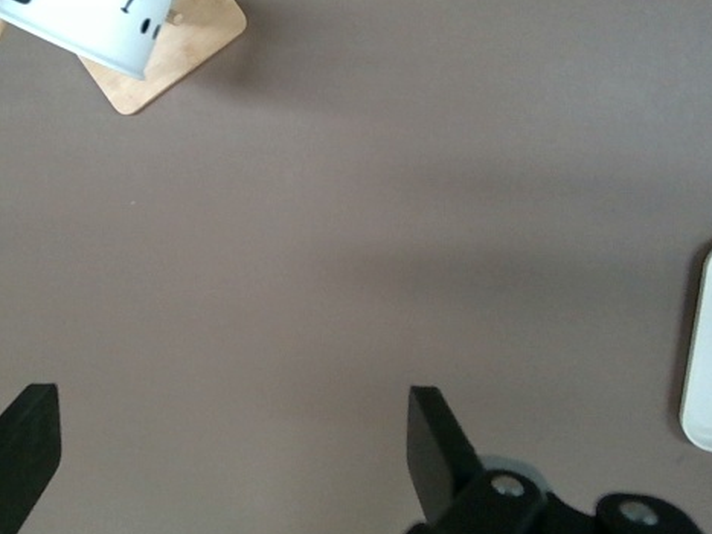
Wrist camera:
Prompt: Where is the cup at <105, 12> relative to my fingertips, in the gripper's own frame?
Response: 0.078 m to the left, then 0.145 m up, then 0.163 m forward

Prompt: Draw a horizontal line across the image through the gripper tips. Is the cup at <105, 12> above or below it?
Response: above

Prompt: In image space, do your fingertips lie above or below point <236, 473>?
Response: above

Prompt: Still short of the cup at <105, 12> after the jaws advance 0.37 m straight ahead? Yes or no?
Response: no

